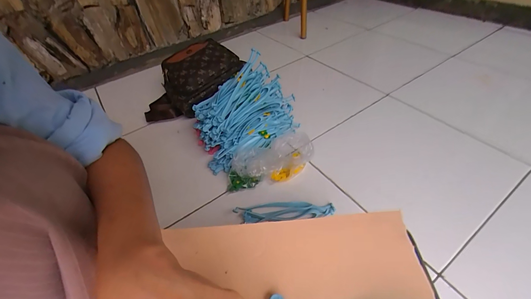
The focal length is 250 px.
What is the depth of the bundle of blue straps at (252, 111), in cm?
65.5
